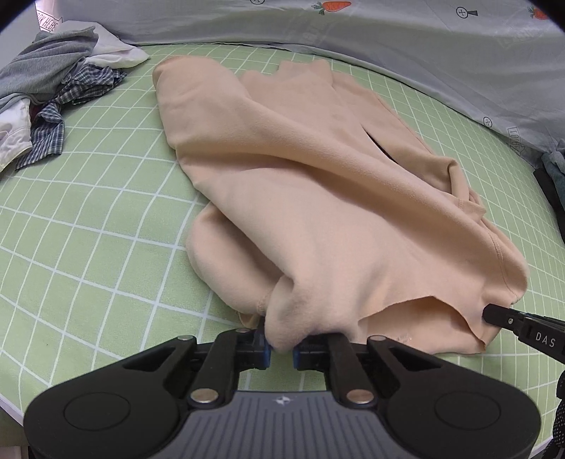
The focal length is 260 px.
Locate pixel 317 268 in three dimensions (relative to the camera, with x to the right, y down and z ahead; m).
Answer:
(0.016, 0.005, 0.120)

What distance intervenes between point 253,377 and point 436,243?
0.178 metres

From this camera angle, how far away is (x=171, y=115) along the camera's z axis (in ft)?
0.762

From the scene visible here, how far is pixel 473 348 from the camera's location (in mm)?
183

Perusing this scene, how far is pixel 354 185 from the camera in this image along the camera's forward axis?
187 mm

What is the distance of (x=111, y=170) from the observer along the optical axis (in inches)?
8.68

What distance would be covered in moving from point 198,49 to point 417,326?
55.5 centimetres

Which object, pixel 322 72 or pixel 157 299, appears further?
pixel 322 72

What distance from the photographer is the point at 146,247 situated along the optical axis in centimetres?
19.1

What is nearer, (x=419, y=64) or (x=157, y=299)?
(x=157, y=299)

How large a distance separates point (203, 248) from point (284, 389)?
0.109 m

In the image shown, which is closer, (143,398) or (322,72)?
(143,398)

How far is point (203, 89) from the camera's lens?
0.220 meters

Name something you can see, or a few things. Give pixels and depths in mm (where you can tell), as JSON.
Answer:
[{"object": "green checked bed sheet", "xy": [92, 219], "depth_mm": 194}, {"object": "grey printed sheet", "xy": [353, 31]}, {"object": "peach fleece garment", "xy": [317, 197]}]

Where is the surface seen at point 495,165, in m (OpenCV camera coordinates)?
(0.428, -0.183, 0.372)

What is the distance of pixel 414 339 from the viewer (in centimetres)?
17.5

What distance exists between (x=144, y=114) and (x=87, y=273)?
0.213 meters

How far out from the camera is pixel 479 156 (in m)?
0.365
